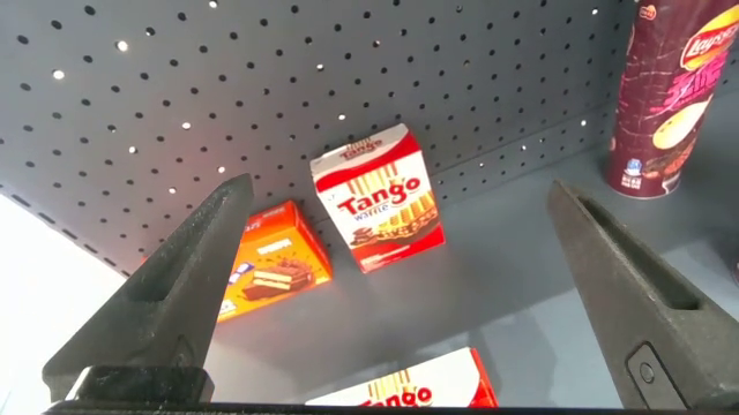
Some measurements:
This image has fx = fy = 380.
Find how much deeper the orange box seen at (275, 264) is than the spot at (247, 123) in this image. Answer in a sentence.
From the camera, the orange box seen at (275, 264) is more distant than the spot at (247, 123) by 0.053m.
At what distance from the camera does the spot at (243, 164) appear? Answer in a sentence.
In this image, the depth of the spot at (243, 164) is roughly 0.319m.
Tell me the distance between the camera and the spot at (124, 160). Answer in a sentence.
By my estimate, the spot at (124, 160) is 0.289m from the camera.
